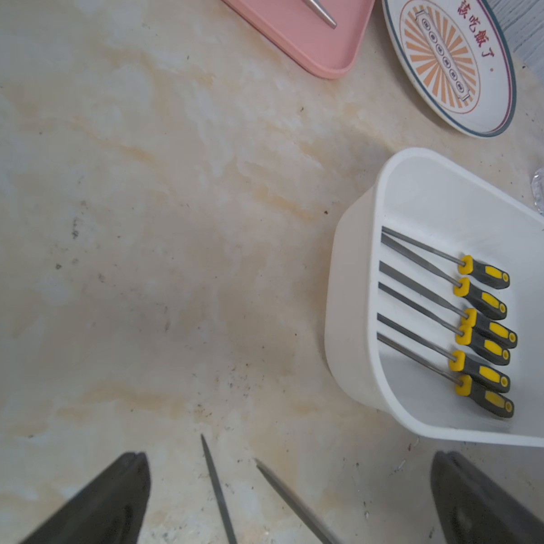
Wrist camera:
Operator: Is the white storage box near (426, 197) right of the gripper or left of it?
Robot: Right.
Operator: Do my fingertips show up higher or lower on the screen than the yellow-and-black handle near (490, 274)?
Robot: Lower.
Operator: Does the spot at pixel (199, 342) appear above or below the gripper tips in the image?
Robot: Above.
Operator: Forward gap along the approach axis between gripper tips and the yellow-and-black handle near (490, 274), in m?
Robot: Around 0.192 m.
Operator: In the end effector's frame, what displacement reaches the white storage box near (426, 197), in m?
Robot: 0.114 m to the right / 0.037 m up / 0.171 m forward.
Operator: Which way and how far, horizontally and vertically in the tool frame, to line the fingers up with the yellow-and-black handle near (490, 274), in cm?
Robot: 19.8 cm to the right / 3.4 cm down.
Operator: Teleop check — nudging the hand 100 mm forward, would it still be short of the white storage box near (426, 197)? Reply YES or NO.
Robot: YES.
